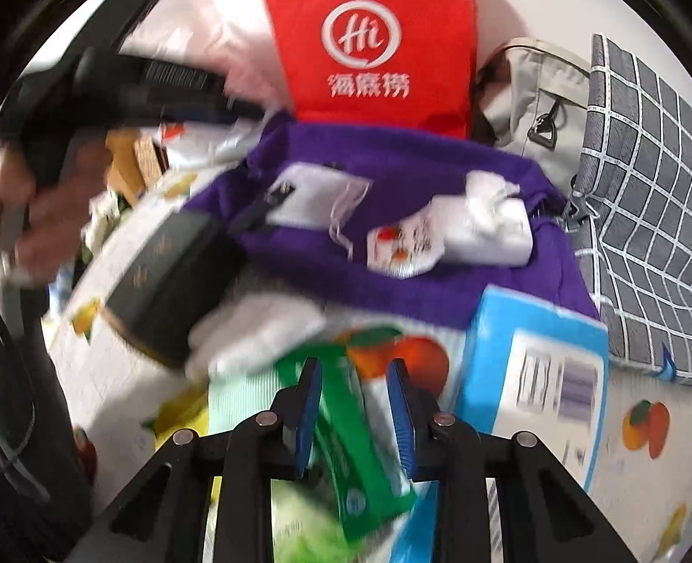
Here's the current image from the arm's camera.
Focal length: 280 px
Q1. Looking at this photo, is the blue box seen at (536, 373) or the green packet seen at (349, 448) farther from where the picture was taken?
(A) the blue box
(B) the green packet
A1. B

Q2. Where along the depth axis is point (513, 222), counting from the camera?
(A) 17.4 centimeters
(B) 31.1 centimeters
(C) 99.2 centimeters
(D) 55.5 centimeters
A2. A

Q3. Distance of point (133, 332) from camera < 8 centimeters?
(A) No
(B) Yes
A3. A

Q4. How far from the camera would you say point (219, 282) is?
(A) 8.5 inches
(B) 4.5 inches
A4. A

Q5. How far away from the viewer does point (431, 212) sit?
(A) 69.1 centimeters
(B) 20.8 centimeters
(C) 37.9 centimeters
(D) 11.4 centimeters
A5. B

